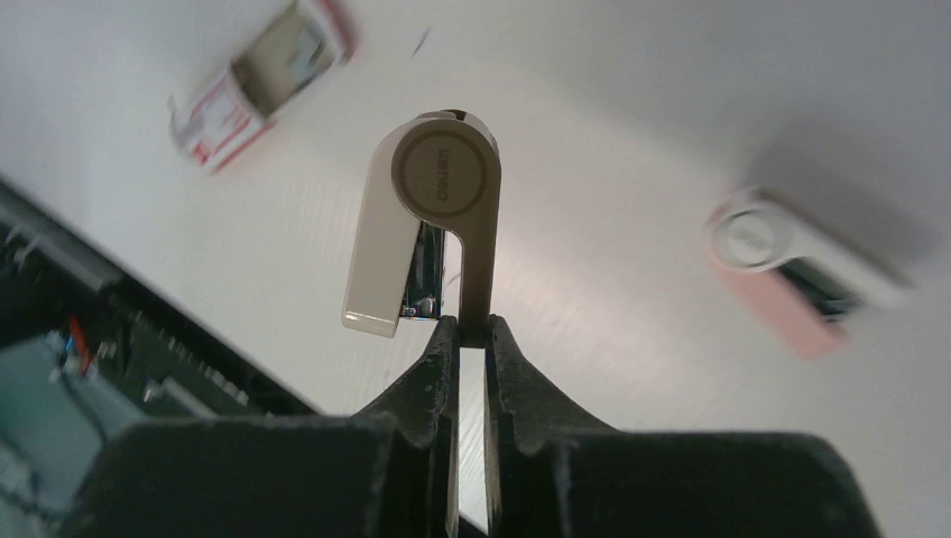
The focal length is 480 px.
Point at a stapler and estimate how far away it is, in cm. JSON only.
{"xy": [434, 178], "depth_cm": 11.2}
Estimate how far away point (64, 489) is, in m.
0.63
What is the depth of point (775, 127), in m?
0.18
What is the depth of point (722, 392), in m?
0.22
